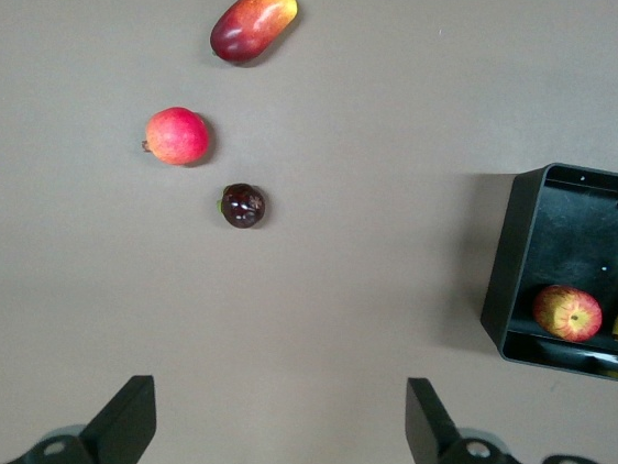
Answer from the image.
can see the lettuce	0
box position in the image	(x=510, y=267)
estimated 3D distance, the point at (x=341, y=89) to the point at (x=197, y=120)	19.9 centimeters
dist the point at (x=428, y=37) to the apple at (x=569, y=312)	40.2 centimeters
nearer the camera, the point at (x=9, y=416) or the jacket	jacket not found
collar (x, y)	not in view
